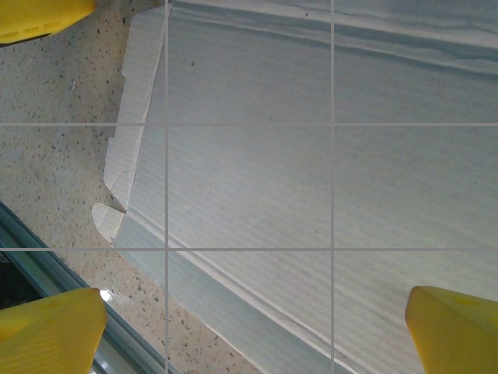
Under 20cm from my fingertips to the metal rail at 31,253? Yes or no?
no
